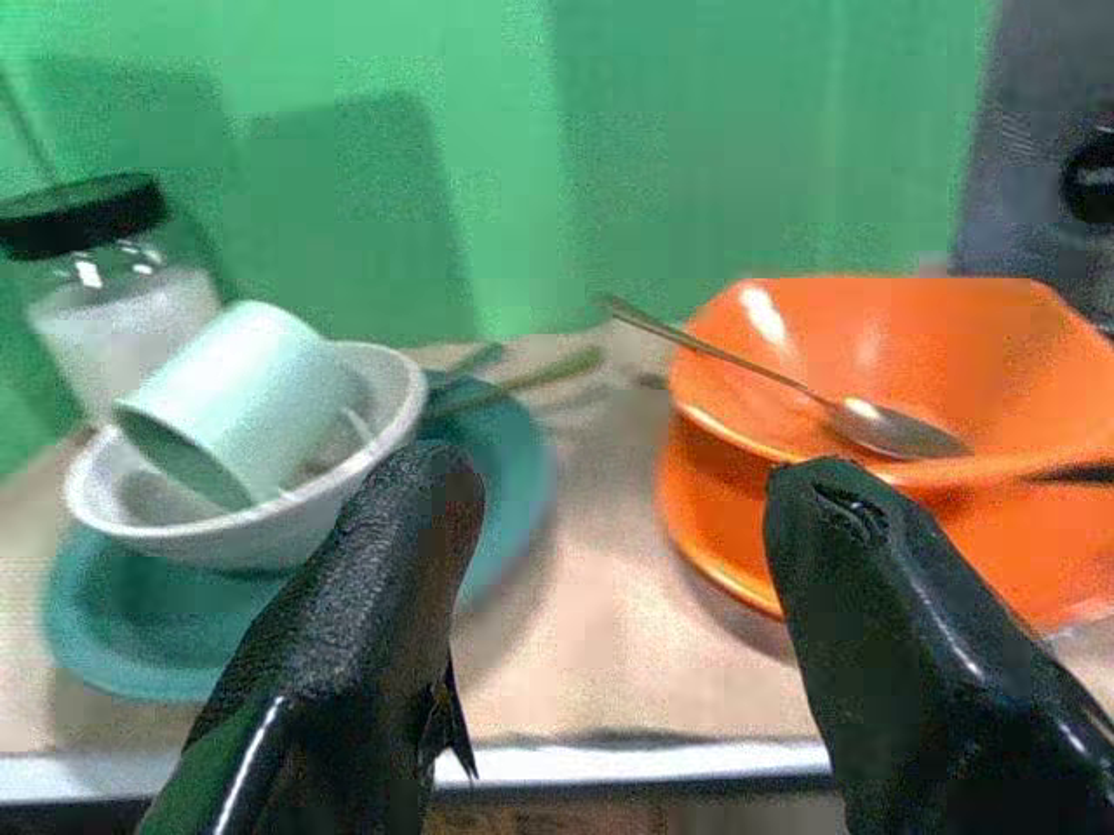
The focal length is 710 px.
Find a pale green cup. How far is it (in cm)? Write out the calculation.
Location: (241, 404)
Opposite edges: (169, 475), (313, 331)
Span in the image = sqrt((313 - 169)^2 + (475 - 331)^2) = 204 px
Real span: about 9.0 cm
Depth = focal length * real span / span in the image = 710 * 9.0 / 204 = 31.3 cm
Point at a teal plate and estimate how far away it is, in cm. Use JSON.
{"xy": [145, 627], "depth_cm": 29.3}
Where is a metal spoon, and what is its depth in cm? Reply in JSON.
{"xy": [867, 425], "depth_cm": 32.8}
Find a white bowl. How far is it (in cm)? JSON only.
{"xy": [117, 494], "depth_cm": 31.8}
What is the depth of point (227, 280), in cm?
49.3
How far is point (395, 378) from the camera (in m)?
0.347
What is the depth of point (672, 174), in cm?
44.9
